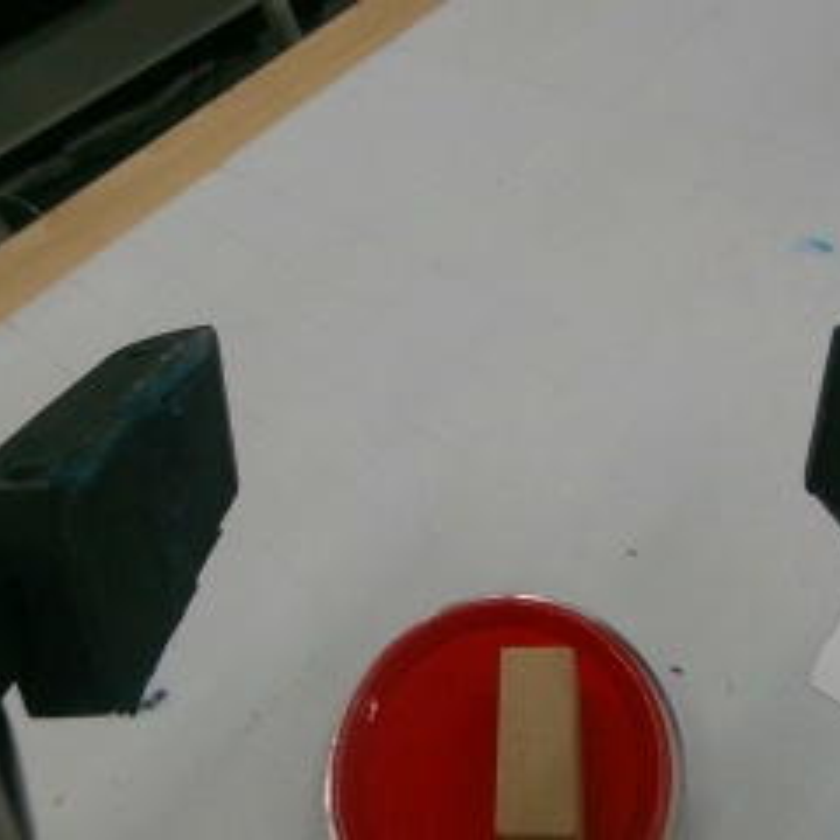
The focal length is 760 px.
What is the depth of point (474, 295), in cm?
27.9
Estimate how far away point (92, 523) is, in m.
0.070
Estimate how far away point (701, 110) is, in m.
0.321
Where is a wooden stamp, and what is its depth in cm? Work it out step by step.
Location: (537, 740)
Opposite edges: (498, 743), (579, 743)
Size in pixels = 579 − 498 = 81 px
Real size ≈ 1.5 cm
Distance = focal length × real size ÷ size in pixels = 760 × 1.5 ÷ 81 = 14.1 cm
